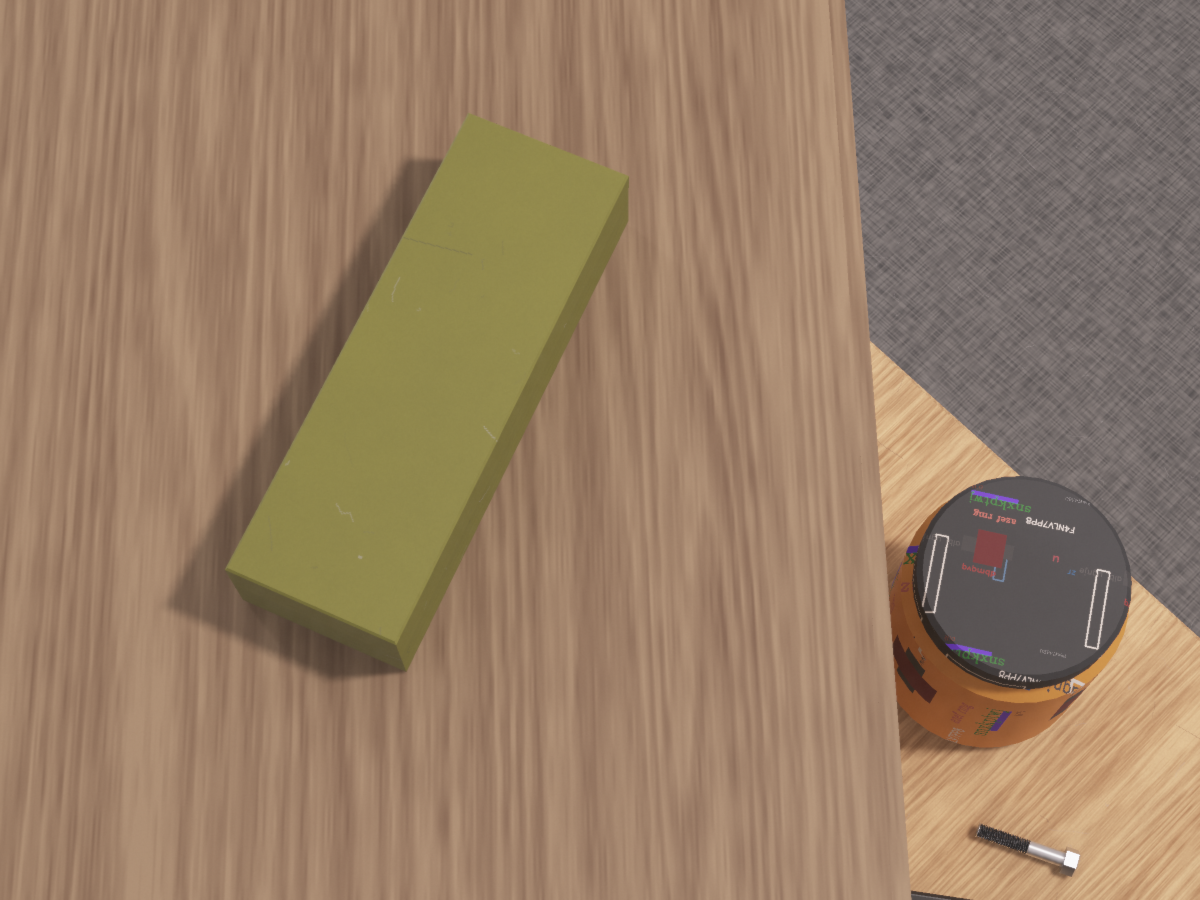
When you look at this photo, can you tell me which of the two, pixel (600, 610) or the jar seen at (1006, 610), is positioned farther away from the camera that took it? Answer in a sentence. That's the jar seen at (1006, 610).
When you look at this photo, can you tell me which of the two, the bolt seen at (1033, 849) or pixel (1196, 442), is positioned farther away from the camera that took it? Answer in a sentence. That's pixel (1196, 442).
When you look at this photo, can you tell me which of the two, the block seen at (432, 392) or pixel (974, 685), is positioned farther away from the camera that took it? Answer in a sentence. That's pixel (974, 685).
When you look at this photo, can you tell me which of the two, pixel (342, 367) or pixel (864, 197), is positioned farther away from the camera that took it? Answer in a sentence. That's pixel (864, 197).
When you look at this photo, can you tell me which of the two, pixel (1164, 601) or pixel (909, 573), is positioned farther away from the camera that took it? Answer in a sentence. That's pixel (1164, 601).
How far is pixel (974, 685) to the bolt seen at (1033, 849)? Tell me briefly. Looks like 3.7 inches.
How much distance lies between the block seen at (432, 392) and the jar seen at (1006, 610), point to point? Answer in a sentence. It comes to 13.6 inches.
